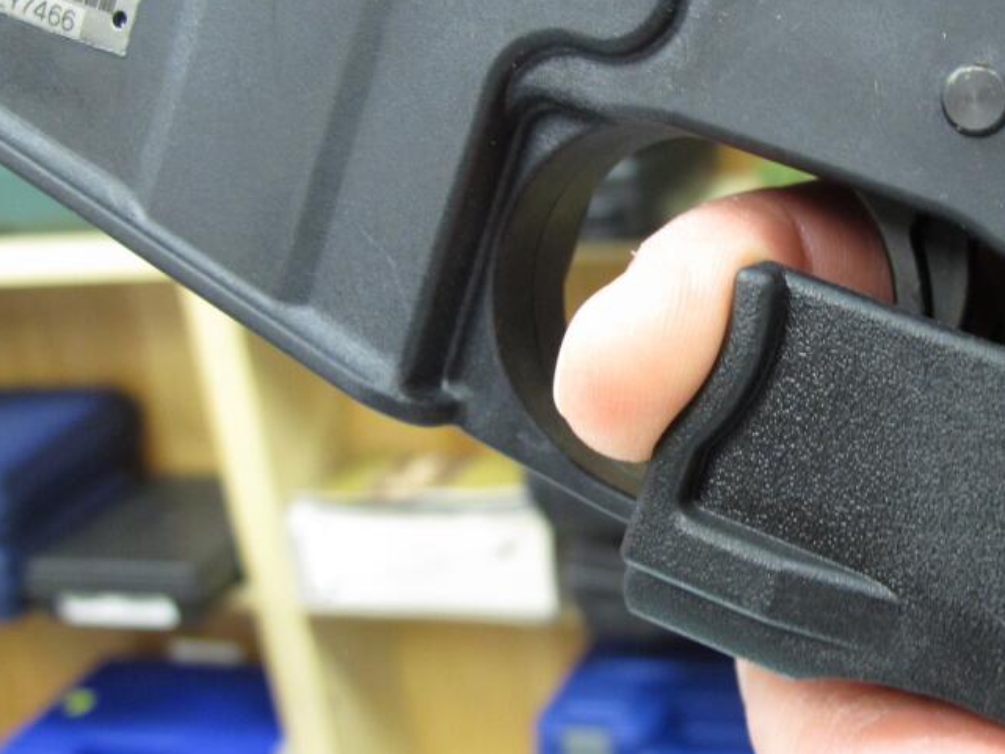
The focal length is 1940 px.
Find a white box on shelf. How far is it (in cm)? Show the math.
Position in the image: (425, 544)
Opposite edges: (292, 536), (551, 551)
Size in pixels = √((551 − 292)² + (551 − 536)²) = 259 px
Actual size ≈ 17.2 cm
Distance from the camera = focal length × actual size ÷ size in pixels = 1940 × 17.2 ÷ 259 = 128.8 cm
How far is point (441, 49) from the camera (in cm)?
66.3
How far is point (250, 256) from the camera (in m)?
0.697
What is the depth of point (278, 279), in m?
0.693
